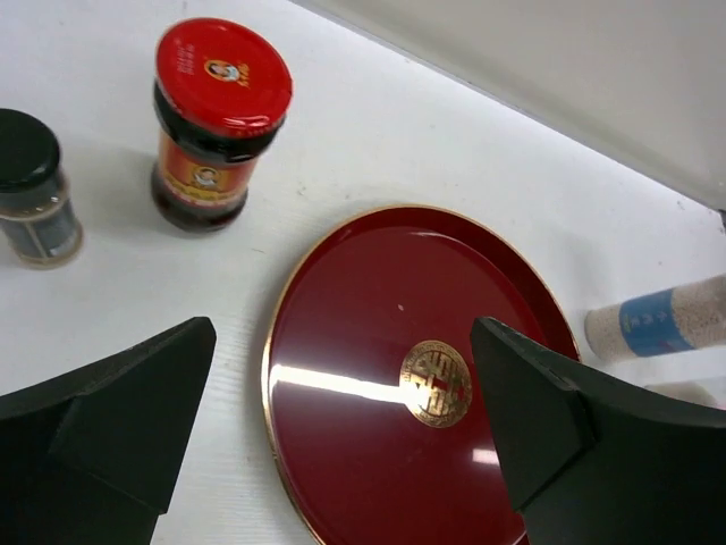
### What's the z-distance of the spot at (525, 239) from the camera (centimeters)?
About 47.2 cm.

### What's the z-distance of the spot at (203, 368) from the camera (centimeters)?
About 14.2 cm.

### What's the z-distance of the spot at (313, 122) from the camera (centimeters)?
About 39.9 cm.

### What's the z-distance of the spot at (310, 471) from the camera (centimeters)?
About 29.9 cm.

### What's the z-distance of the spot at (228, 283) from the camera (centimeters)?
About 32.0 cm.

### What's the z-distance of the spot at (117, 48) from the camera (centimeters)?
About 34.0 cm.

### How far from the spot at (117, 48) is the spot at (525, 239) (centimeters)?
About 41.4 cm.

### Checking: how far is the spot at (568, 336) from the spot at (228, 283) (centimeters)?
About 31.4 cm.

